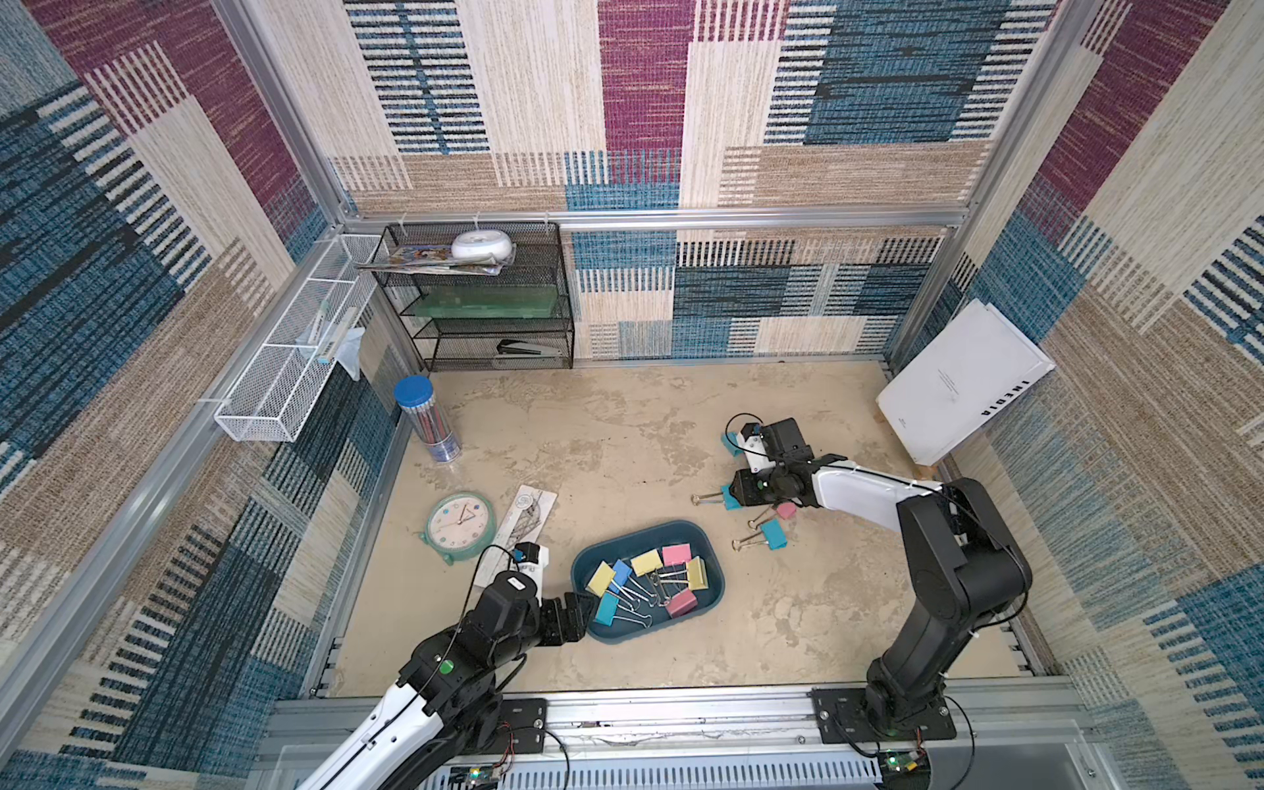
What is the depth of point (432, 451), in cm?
102.7
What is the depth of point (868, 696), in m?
0.684
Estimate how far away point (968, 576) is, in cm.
48.6
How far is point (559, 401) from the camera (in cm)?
116.2
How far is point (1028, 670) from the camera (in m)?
0.818
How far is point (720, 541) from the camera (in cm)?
94.1
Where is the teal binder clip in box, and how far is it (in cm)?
(608, 604), 84.5 cm
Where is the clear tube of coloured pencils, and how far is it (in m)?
(414, 394), 0.929 m
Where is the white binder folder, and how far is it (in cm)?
(958, 379), 91.2 cm
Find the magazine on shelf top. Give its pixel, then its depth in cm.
(488, 256), 80.8 cm
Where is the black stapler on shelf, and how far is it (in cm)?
(506, 345), 112.8 cm
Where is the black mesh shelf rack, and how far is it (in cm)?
(494, 296), 108.6 cm
